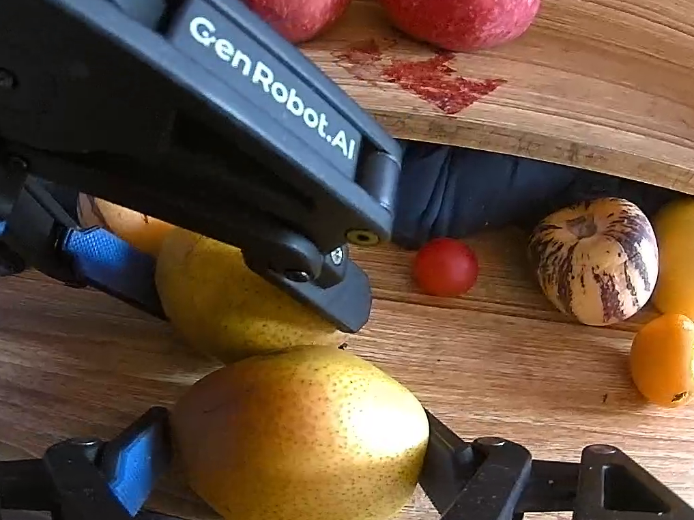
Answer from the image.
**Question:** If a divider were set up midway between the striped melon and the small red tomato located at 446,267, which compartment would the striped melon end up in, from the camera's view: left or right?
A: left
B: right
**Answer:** B: right

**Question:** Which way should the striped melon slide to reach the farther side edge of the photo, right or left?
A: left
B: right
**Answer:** A: left

